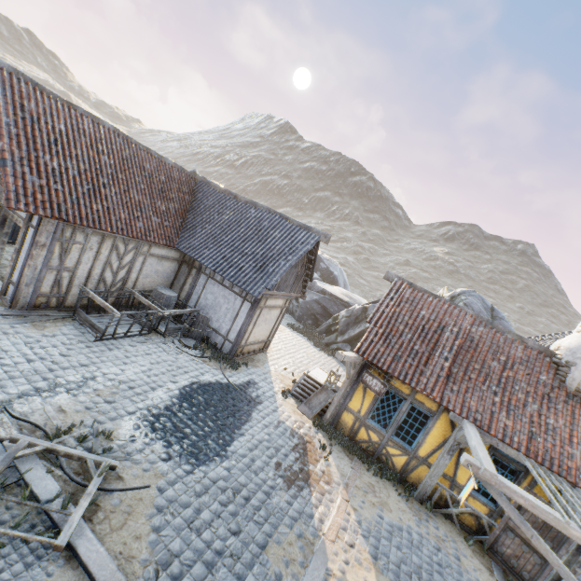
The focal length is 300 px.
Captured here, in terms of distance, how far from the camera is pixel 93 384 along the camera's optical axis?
7.24 m

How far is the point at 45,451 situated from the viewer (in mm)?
5176

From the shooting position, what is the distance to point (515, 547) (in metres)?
7.83

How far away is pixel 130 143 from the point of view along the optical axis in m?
11.5

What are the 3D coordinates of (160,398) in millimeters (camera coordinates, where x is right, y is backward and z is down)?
(-3432, -7891, 2866)

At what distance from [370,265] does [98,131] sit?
64511 mm

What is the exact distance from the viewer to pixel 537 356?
9743 mm

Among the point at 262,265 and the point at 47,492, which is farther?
the point at 262,265

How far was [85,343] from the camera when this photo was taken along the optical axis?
28.0 feet

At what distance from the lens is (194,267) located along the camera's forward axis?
1265cm

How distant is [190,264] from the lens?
41.8 ft

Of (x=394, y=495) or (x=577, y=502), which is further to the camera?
(x=394, y=495)

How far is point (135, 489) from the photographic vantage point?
534 centimetres

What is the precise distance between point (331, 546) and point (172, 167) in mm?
14378

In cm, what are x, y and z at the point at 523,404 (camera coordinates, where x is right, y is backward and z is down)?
(689, -885, 336)

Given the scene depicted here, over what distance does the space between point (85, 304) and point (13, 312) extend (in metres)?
2.00

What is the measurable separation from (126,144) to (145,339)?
741 cm

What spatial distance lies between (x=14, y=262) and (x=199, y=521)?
27.9 ft

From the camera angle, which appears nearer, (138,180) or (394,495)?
(394,495)

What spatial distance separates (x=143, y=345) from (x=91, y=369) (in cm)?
220

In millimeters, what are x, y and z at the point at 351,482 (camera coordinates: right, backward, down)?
(1686, -8312, 5343)

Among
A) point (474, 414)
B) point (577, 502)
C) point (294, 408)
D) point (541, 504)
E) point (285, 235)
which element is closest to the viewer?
point (541, 504)

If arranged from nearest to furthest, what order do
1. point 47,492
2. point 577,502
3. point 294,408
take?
1. point 47,492
2. point 577,502
3. point 294,408
